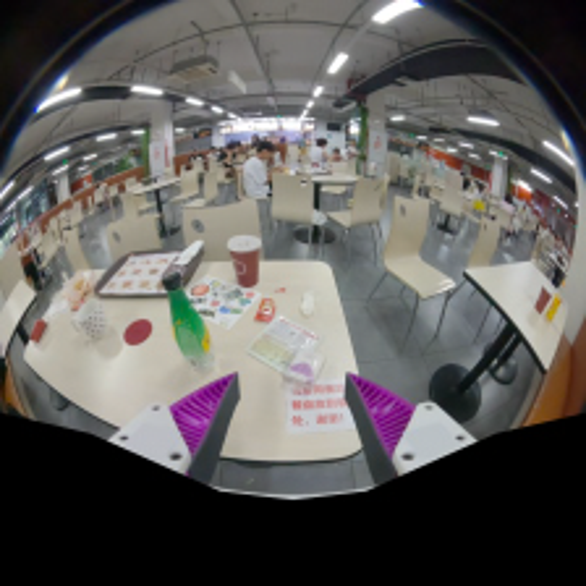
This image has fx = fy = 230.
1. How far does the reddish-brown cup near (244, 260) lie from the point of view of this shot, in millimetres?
572
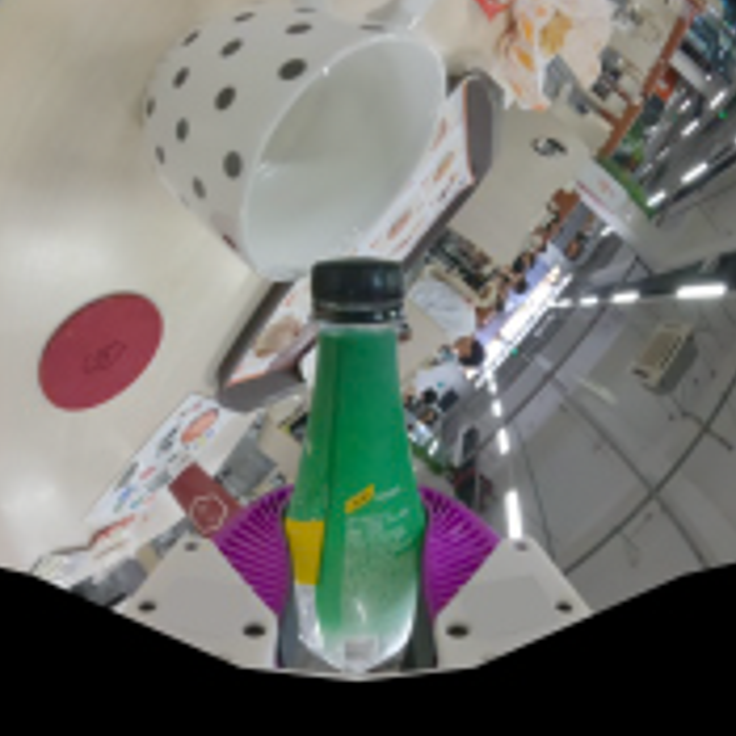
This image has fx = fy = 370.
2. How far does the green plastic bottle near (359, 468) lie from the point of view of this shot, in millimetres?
104
